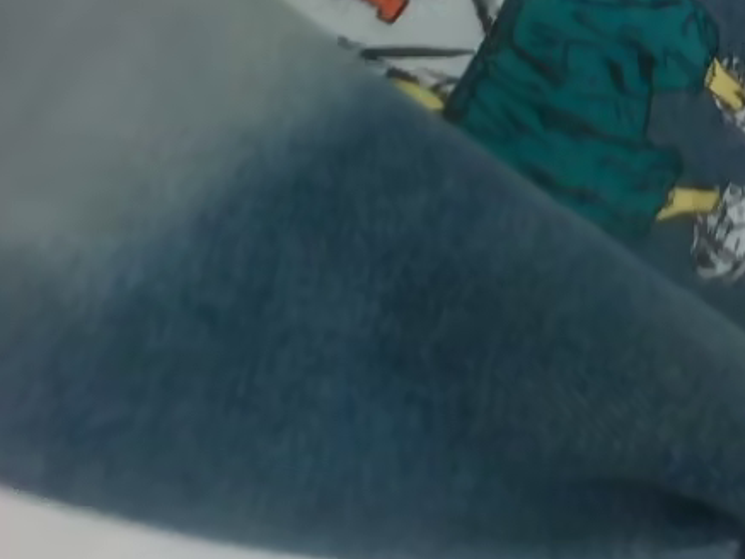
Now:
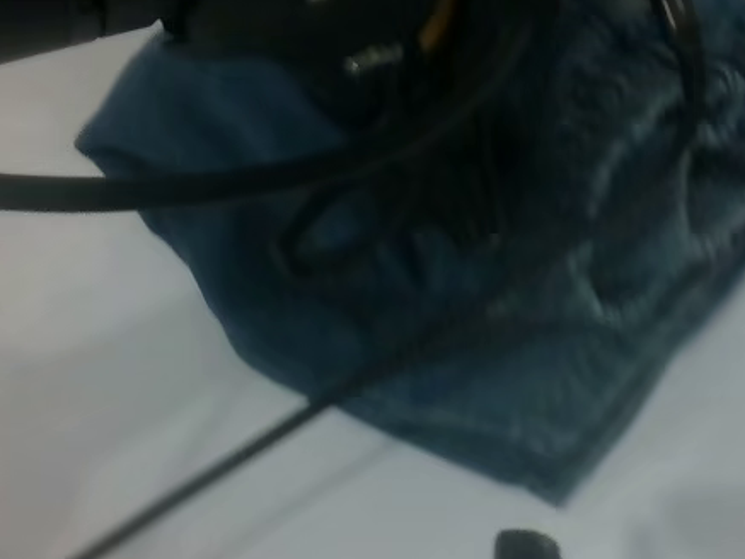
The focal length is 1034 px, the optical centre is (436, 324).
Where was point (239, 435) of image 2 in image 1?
out of view
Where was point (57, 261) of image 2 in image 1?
out of view
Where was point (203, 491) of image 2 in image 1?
out of view
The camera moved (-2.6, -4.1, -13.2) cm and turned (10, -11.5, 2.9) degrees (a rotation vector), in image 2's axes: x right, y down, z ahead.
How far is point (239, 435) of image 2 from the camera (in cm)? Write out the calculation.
Match in image 1: out of view, so can't triangulate
Depth by eye ≈ 43.9 cm
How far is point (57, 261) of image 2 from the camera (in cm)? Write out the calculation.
Match in image 1: out of view, so can't triangulate
Depth by eye ≈ 47.2 cm
